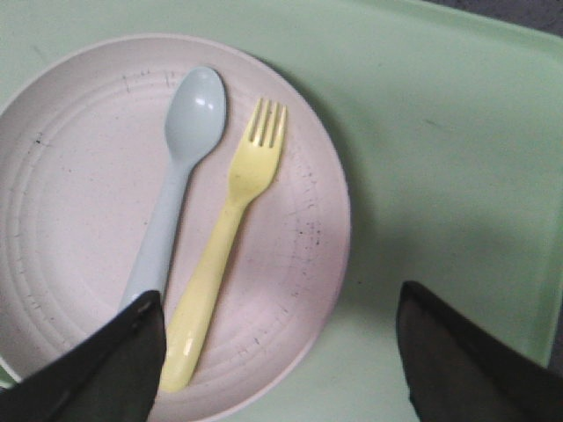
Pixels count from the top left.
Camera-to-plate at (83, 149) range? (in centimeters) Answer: Roughly 24.3 centimetres.
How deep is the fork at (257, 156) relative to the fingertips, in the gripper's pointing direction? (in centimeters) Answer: Roughly 12.7 centimetres.
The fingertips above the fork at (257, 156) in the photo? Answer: No.
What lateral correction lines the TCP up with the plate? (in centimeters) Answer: Left 11.3 centimetres.
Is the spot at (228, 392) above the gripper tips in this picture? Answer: No.
